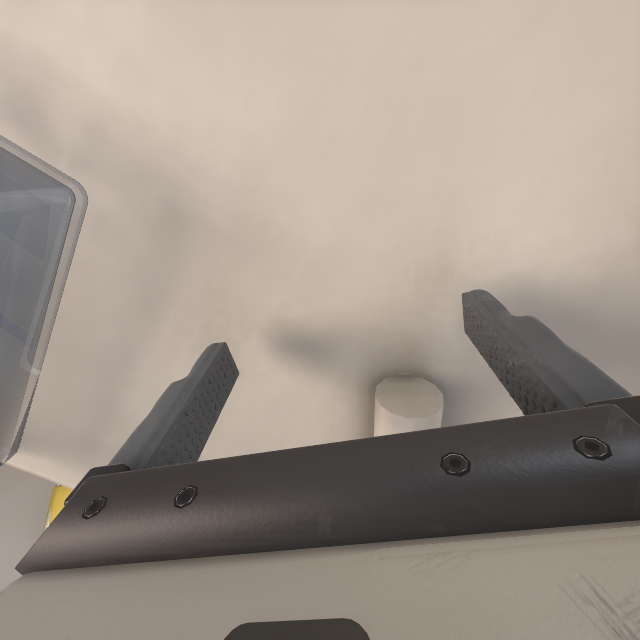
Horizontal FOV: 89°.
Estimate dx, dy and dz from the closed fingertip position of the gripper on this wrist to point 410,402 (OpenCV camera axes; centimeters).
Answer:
(3.7, 3.5, 1.5)

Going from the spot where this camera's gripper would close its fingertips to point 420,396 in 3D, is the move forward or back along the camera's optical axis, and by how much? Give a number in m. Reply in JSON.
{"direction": "forward", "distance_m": 0.019}

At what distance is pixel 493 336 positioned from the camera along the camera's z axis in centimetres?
10.9

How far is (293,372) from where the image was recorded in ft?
0.63

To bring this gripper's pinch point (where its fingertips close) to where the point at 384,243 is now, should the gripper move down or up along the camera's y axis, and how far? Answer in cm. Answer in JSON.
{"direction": "up", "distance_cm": 4.5}

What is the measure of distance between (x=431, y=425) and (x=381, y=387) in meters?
0.03

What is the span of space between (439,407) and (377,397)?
0.103 ft

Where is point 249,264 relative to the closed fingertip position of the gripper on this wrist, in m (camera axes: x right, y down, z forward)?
(-0.046, -0.036, 0.013)

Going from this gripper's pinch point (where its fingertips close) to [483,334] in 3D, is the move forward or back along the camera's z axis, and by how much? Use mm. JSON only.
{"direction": "back", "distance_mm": 33}

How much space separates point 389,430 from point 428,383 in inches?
1.41

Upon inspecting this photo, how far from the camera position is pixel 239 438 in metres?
0.22

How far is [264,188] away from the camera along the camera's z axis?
0.15 metres

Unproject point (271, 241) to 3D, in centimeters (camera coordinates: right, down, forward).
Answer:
(-2.4, -3.9, 15.9)

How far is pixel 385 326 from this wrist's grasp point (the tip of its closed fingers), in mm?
35

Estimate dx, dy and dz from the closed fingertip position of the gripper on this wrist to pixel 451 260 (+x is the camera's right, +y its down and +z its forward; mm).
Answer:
(55, -37, 5)

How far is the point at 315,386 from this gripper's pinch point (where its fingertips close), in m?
0.06

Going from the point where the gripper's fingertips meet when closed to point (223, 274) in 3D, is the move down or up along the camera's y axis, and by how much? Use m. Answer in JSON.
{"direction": "up", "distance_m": 0.032}

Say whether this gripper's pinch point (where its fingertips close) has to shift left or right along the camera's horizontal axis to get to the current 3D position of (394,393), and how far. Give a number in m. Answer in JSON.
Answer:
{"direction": "right", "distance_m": 0.031}

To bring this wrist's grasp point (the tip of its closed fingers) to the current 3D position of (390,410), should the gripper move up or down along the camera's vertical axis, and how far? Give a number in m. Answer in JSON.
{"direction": "down", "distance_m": 0.038}

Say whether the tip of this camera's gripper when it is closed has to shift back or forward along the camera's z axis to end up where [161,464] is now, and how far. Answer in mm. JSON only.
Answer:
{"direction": "back", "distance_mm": 54}
